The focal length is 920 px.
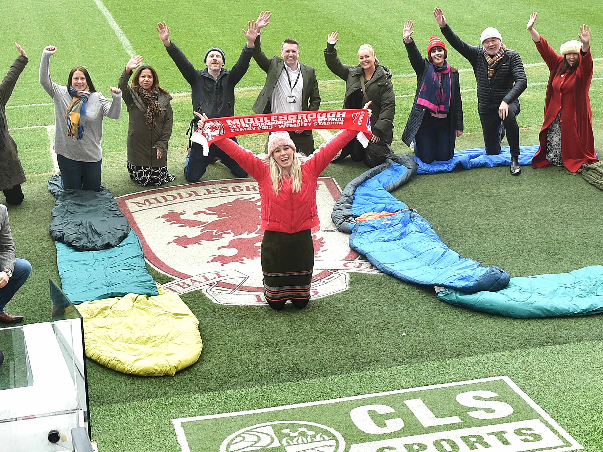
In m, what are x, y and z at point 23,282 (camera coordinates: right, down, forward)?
(-2.44, 0.50, 8.25)

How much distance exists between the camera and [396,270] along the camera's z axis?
9.05 m

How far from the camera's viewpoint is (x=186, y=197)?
1146 centimetres

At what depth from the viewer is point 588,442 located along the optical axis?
20.4 feet

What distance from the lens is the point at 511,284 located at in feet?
27.7

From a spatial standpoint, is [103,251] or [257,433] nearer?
[257,433]

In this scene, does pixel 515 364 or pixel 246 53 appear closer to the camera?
pixel 515 364

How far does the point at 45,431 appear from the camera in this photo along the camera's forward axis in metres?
4.52

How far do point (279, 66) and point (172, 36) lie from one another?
9.22 meters

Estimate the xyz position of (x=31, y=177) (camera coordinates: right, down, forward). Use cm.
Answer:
(-355, -64, 1235)

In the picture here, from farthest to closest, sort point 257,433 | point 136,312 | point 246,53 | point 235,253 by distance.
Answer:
1. point 246,53
2. point 235,253
3. point 136,312
4. point 257,433

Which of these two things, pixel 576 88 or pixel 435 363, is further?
pixel 576 88

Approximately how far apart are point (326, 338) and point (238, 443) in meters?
1.77

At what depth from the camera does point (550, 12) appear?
20.7m

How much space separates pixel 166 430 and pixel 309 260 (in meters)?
2.38

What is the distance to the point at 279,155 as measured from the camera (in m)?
8.22

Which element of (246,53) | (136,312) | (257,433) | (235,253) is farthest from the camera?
(246,53)

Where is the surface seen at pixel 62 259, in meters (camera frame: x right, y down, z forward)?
(-2.40, 0.34, 9.40)

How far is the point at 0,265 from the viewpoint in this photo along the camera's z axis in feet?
25.7

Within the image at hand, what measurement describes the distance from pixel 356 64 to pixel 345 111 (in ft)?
29.5

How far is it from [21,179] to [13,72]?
4.09 ft

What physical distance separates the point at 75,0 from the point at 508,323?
18376 millimetres

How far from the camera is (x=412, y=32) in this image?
1480 cm
